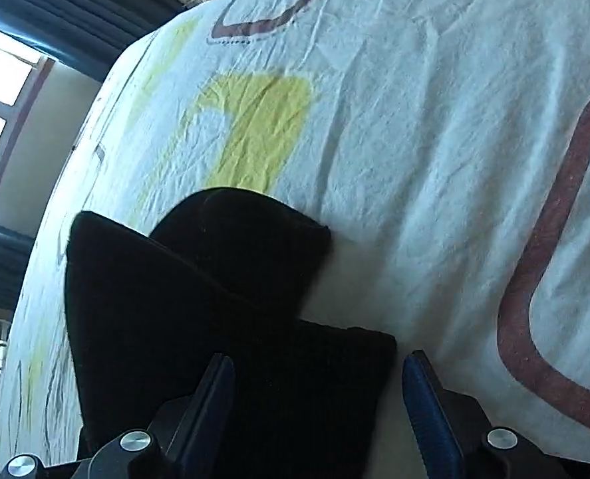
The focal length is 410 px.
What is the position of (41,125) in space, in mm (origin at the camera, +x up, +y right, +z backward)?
(865, -1901, -2548)

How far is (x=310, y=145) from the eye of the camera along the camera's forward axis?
0.22 meters

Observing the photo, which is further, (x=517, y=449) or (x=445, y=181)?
(x=445, y=181)

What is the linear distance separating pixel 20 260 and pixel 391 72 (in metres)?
3.24

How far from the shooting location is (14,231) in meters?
2.62

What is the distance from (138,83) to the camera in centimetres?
77.4

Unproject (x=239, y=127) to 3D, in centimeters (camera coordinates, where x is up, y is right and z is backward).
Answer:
(8.5, -4.2, -30.1)

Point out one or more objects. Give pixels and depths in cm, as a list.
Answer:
- patterned bed sheet [549,161]: 12.0 cm

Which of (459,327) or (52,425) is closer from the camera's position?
(459,327)

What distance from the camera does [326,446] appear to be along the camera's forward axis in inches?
5.05

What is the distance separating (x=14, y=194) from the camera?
257.9 centimetres

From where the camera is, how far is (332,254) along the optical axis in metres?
0.18

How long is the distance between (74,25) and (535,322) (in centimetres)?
312.2

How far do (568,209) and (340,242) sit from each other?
97 mm

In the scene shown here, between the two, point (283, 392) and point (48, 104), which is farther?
point (48, 104)

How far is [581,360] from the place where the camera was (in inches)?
3.63

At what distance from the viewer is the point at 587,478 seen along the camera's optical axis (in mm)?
59

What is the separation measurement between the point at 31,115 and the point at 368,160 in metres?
3.17
